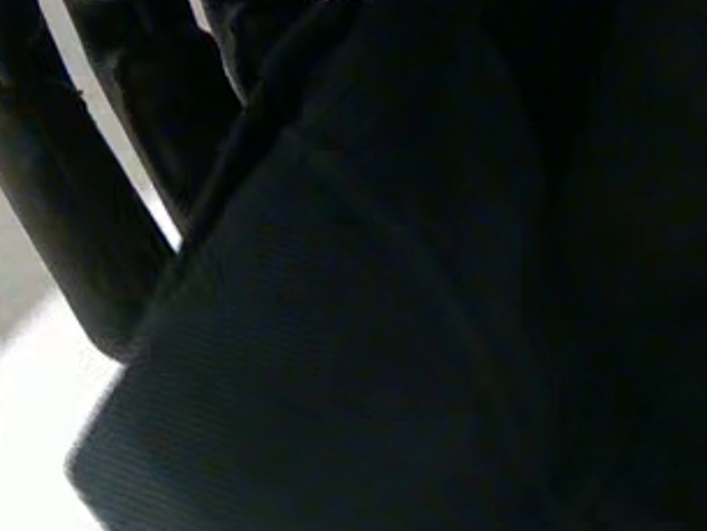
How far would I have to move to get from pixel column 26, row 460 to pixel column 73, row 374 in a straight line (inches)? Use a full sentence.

The estimated distance from pixel column 73, row 374 to pixel column 26, row 460 is 2.1 in.

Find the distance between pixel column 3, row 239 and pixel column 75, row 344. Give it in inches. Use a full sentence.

The distance of pixel column 3, row 239 from pixel column 75, row 344 is about 4.8 in.

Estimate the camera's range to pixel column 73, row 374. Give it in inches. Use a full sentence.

The depth of pixel column 73, row 374 is 17.6 in.

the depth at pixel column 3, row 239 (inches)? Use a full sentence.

The camera is separated from pixel column 3, row 239 by 22.1 in.

